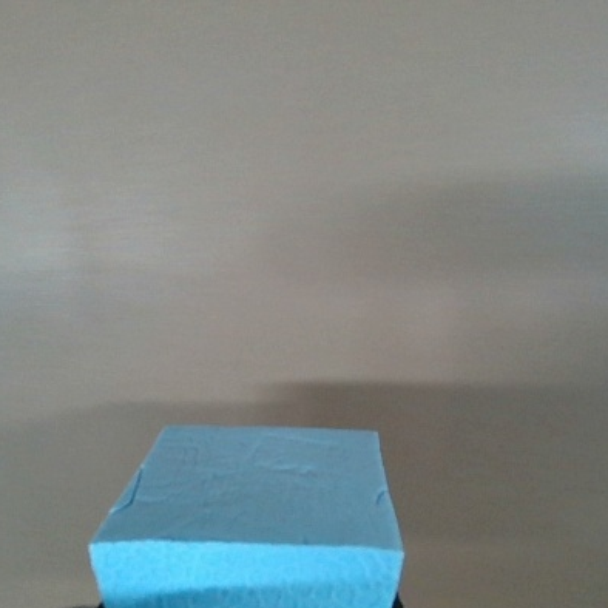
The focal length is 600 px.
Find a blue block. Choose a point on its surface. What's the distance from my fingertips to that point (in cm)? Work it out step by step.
Where the fingertips would meet: at (260, 603), depth ≈ 16.4 cm
Blue block: at (247, 556), depth ≈ 11.6 cm
Forward = object depth - fingertip depth = 11.6 - 16.4 = -4.8 cm
Right of the fingertips ≈ 0.1 cm
Down from the fingertips ≈ -2.7 cm
Total distance = √(forward² + right² + down²) = √((-4.8)² + 0.1² + (-2.7)²) = 5.5 cm
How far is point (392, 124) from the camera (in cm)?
20.3
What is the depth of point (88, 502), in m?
0.238
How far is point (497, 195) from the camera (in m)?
0.206
